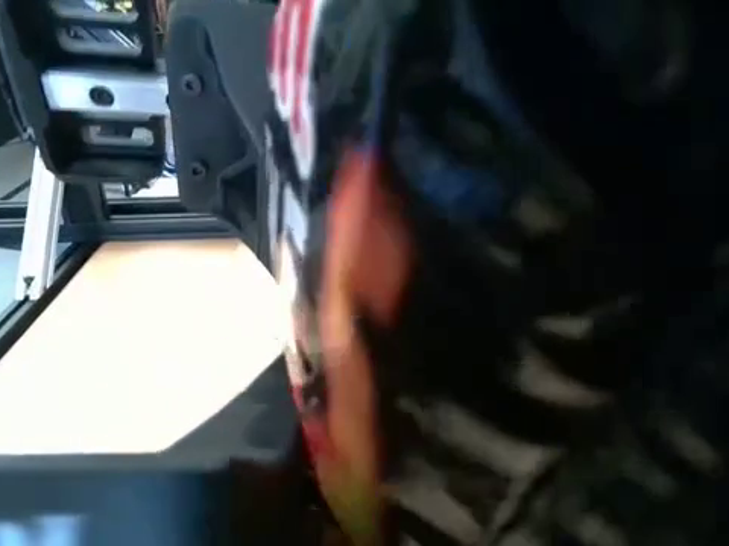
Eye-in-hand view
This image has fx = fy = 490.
What's the z-distance of pixel column 90, row 402 from the camera?
Answer: 0.282 meters
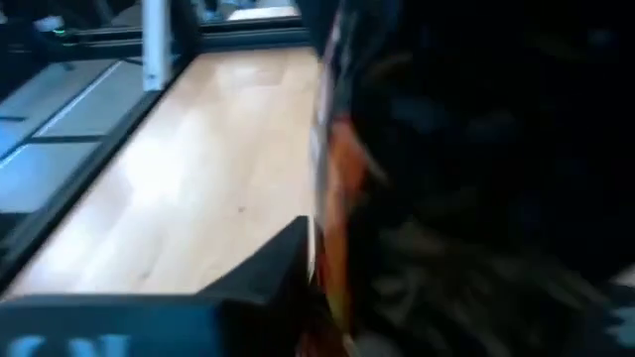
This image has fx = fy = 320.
What's the z-distance of pixel column 218, row 182 from the camera?
Answer: 0.257 meters
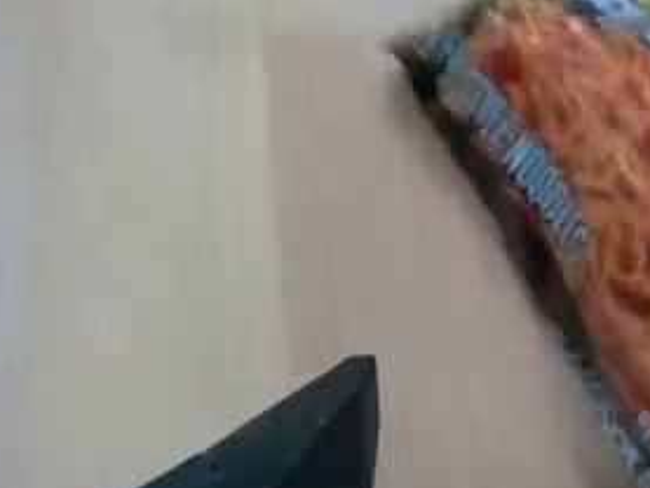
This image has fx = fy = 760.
What's the z-distance of pixel column 423, row 156 from the camera?
Answer: 0.159 meters
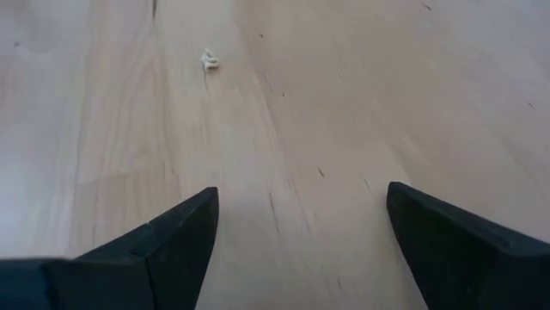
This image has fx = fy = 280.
What's the z-distance of pixel column 119, row 143 from the camera?
Answer: 0.125 meters
